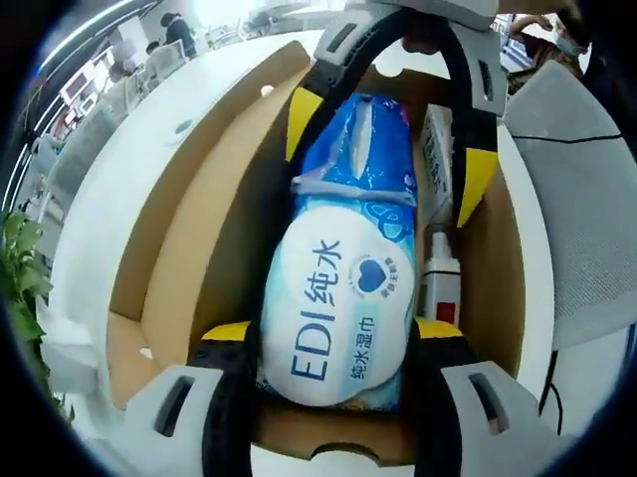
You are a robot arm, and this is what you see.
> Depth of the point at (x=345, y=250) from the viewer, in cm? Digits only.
11
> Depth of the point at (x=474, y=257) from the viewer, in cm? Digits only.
12
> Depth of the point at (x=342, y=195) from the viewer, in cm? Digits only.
14
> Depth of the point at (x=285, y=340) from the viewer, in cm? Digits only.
9
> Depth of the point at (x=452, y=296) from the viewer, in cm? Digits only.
12
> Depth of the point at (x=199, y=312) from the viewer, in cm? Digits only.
8
